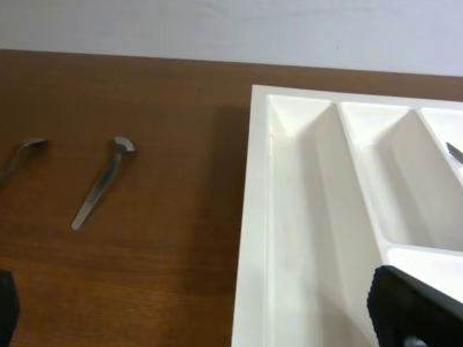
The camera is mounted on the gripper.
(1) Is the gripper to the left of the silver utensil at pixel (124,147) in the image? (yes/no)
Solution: no
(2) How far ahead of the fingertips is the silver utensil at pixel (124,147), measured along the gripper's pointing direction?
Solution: 30.3 centimeters
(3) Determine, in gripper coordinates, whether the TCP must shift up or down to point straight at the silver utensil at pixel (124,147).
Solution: down
